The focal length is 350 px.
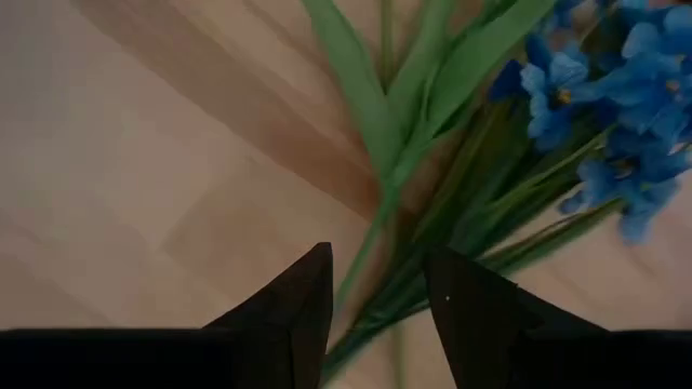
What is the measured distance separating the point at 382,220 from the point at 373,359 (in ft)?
0.252

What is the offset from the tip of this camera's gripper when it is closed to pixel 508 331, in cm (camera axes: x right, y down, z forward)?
(1.7, 0.5, -4.9)

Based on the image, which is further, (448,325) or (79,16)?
(79,16)

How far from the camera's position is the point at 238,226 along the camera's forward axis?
16.6 centimetres

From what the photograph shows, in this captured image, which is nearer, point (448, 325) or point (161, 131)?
point (448, 325)

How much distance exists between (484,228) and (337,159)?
0.072 metres

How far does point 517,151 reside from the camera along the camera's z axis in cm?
14.1

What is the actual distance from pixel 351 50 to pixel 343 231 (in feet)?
0.270

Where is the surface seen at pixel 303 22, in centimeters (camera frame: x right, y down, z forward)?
(-2.0, -7.4, 15.0)

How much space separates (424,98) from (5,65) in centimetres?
17.3

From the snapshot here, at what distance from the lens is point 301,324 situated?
0.208ft

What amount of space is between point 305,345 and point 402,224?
0.357 feet

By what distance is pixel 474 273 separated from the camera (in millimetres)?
81

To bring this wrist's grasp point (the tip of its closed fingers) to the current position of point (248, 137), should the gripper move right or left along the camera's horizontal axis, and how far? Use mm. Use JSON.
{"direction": "left", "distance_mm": 56}

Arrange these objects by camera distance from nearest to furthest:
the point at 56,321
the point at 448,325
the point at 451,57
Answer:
the point at 448,325
the point at 451,57
the point at 56,321

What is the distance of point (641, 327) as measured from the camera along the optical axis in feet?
0.641

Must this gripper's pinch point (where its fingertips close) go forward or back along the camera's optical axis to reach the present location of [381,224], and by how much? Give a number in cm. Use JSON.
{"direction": "forward", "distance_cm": 6.1}

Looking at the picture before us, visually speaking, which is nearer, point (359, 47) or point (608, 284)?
point (359, 47)

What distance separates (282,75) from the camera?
15.3 cm

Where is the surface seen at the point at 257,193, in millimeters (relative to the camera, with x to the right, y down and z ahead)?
(-43, -1, 163)

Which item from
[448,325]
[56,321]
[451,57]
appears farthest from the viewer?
[56,321]

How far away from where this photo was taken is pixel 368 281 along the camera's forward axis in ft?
0.580

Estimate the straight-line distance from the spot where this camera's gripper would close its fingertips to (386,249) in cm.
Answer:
6.5

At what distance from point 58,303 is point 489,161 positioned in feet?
0.687

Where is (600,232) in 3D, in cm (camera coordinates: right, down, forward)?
(13.0, 1.9, 18.0)

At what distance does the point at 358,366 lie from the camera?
0.187m

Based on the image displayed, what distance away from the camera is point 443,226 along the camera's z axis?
16.0cm
